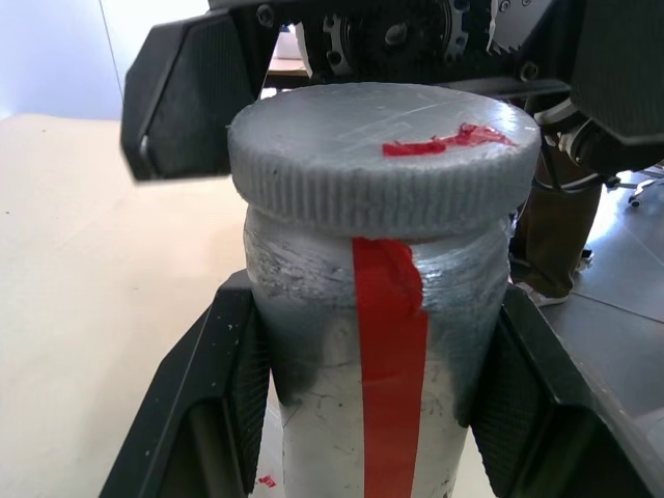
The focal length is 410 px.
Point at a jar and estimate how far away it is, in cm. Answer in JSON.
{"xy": [389, 343], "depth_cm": 6.1}
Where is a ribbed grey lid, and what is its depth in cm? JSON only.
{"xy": [383, 145], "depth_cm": 5.7}
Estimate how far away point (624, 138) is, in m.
0.073
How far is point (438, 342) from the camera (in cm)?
6.2
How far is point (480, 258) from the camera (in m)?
0.060
